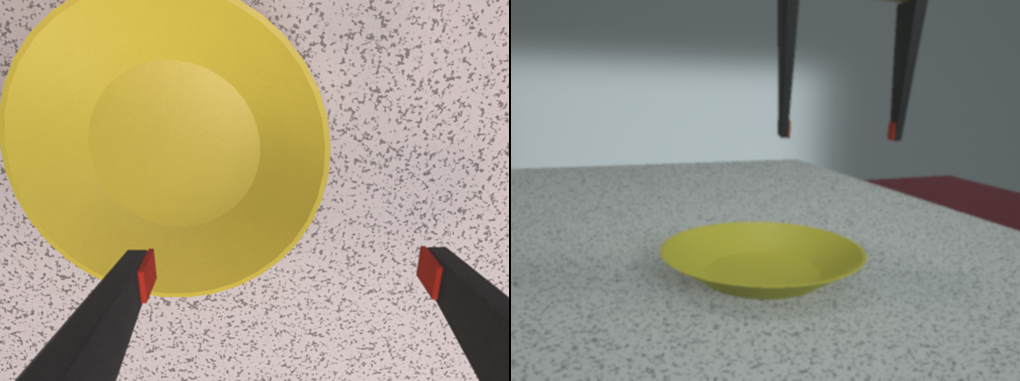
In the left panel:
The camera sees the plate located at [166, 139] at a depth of 24.6 centimetres.
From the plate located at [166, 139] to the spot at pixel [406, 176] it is 14.8 centimetres.
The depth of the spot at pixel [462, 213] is 26.3 centimetres.
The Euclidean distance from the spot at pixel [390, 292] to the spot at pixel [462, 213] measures 7.1 centimetres.
